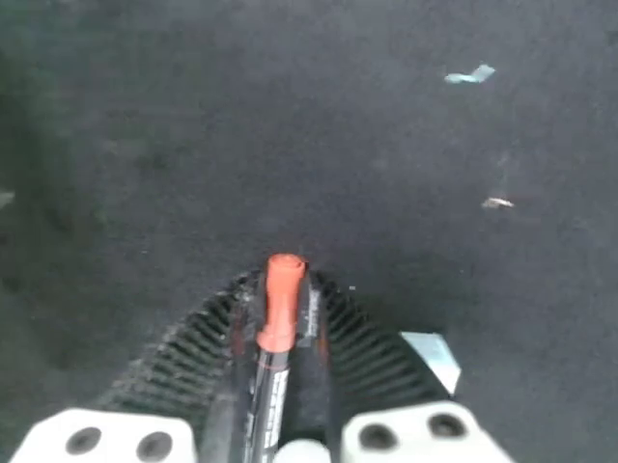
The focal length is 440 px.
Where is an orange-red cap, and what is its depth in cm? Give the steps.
Position in the image: (279, 305)
Opposite edges: (274, 353), (288, 253)
Size in the image = √((288 - 274)² + (353 - 253)²) = 101 px
Actual size ≈ 2.9 cm
Distance = focal length × actual size / size in the image = 440 × 2.9 / 101 = 12.6 cm
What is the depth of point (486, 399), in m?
0.137
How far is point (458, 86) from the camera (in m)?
0.104
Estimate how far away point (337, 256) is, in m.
0.119
